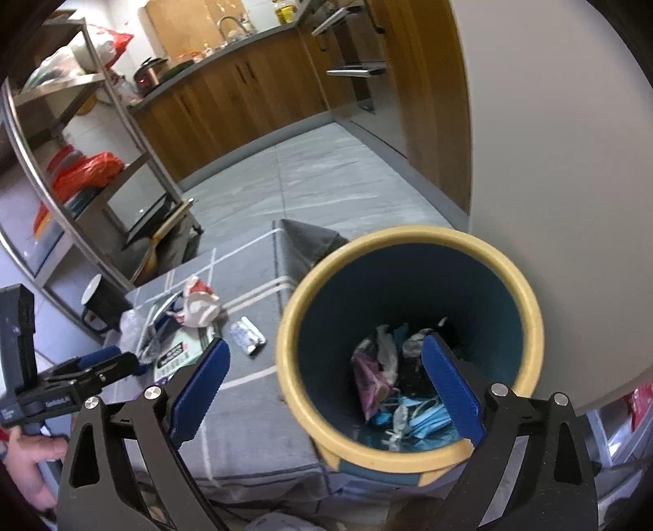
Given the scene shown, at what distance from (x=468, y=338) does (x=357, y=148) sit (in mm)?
1039

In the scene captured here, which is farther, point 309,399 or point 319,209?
point 319,209

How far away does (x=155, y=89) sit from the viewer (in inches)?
39.41

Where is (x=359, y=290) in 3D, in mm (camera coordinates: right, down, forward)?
(42, 27, 327)

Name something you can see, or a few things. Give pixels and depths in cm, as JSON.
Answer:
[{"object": "round yellow-rimmed bin", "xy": [408, 458], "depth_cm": 13.8}]

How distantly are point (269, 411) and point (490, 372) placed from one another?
0.858 ft

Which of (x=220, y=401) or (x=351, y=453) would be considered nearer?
(x=351, y=453)

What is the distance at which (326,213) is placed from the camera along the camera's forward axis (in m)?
0.81

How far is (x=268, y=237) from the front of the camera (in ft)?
1.36

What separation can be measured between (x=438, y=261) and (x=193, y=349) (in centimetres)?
33.4

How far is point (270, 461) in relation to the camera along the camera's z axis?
188 mm

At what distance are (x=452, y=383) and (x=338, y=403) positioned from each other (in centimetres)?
24.7

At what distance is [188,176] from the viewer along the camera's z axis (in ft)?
4.96

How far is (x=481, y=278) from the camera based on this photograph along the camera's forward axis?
246 millimetres

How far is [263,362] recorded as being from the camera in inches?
10.50

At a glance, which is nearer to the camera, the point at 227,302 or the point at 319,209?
the point at 227,302

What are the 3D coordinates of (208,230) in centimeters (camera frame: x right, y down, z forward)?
(-52.7, -17.7, 102.4)

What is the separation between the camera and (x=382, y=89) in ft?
1.92
